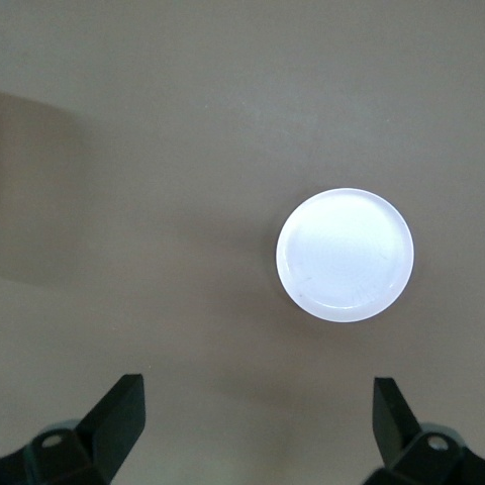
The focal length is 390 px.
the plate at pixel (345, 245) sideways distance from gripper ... Right 0.092 m.
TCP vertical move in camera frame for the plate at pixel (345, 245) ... Up.
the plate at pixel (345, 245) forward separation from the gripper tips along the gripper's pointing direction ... 0.376 m.
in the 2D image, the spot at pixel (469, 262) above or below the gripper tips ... Above.
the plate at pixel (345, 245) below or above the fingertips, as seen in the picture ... Above.
